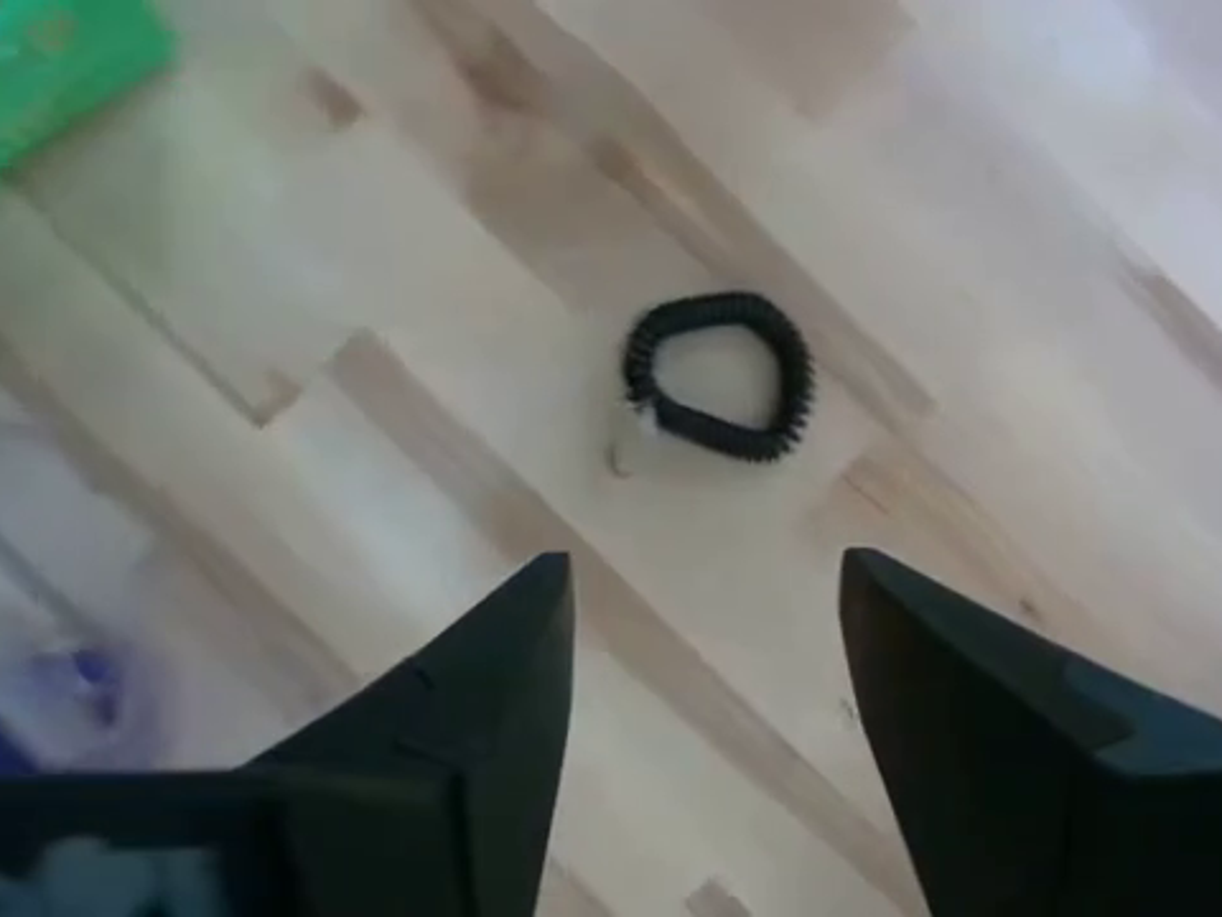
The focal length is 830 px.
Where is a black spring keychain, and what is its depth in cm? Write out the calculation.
Pixel: (726, 309)
Edge pixels: (627, 340), (809, 396)
Size in pixels = √((809 − 627)² + (396 − 340)²) = 190 px
Physical size ≈ 5.6 cm
Distance = focal length × physical size ÷ size in pixels = 830 × 5.6 ÷ 190 = 24.5 cm
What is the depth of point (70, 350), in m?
0.241
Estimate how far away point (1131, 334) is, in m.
0.256
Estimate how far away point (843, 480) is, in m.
0.254
